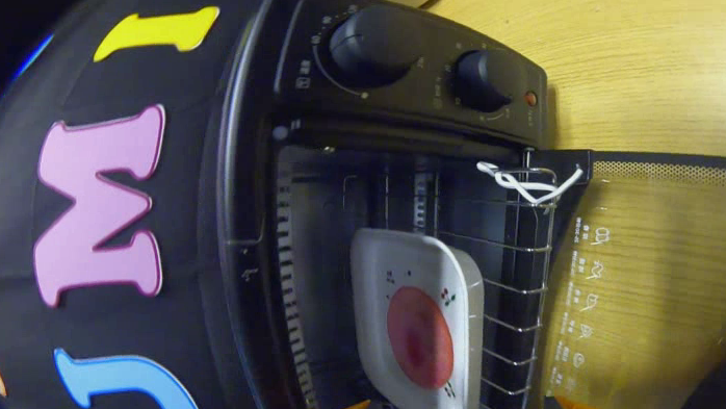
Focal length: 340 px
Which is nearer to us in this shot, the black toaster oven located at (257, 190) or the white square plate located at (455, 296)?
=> The black toaster oven.
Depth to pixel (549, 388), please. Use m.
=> 0.196 m.
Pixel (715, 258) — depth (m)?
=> 0.106 m.
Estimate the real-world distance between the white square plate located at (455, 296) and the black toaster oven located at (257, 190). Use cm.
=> 11.7 cm.
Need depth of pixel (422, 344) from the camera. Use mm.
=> 201 mm.
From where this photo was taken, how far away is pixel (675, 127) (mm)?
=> 132 mm.
